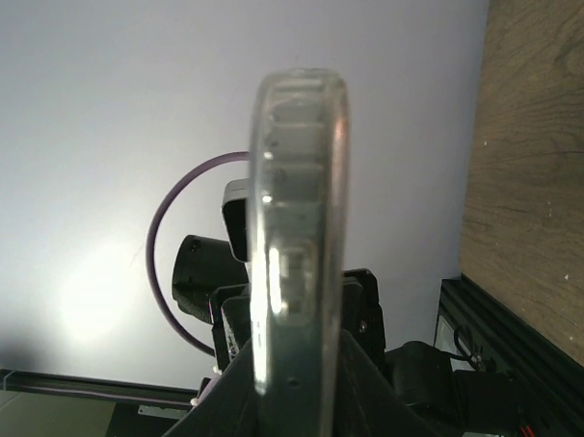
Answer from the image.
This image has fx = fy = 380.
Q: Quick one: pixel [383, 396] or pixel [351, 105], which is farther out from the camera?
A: Pixel [351, 105].
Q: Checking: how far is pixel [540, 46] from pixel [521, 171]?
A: 14.1 cm.
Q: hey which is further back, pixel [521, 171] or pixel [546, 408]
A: Pixel [521, 171].
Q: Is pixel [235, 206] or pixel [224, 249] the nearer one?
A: Pixel [235, 206].
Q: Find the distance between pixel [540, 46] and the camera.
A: 41.7 cm.
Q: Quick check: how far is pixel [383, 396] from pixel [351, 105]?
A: 65.6 cm.
